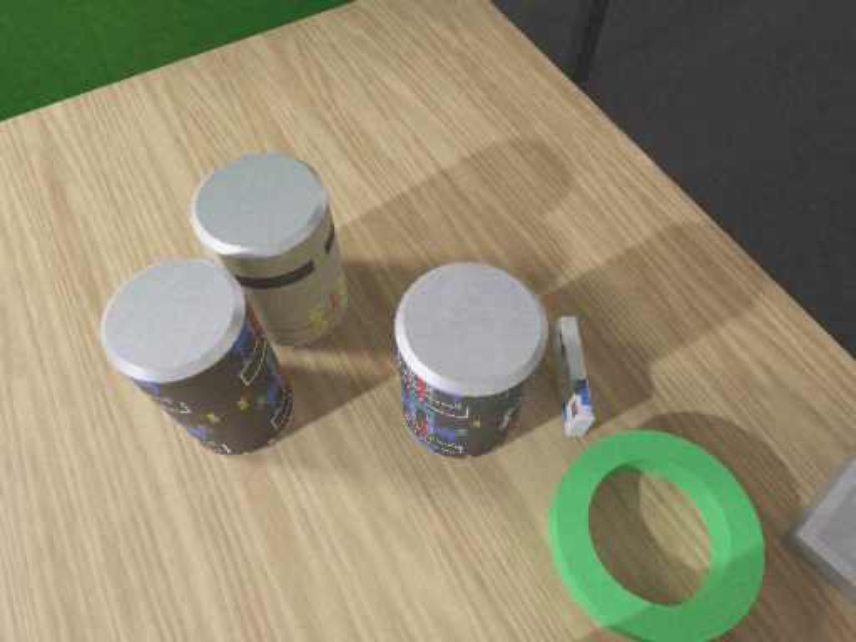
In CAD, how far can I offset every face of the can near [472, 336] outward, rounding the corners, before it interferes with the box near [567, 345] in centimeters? 3
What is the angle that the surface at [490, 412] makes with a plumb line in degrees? 0
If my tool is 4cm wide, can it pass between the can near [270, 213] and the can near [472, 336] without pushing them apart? Yes
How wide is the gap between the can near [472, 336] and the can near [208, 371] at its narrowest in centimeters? 7
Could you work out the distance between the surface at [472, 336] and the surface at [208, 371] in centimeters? 12
